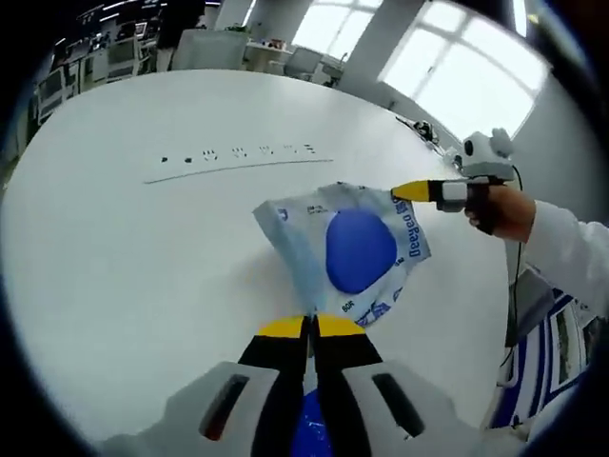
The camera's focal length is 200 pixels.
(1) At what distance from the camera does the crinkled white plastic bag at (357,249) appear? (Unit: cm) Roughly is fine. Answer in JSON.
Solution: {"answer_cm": 16}
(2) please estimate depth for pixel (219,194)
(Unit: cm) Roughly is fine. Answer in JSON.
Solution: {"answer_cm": 20}
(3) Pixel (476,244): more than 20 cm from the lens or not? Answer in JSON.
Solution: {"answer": true}
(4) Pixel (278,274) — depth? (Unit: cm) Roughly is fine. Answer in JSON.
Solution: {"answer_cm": 17}
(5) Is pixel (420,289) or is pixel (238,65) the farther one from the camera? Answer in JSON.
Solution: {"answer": "pixel (238,65)"}
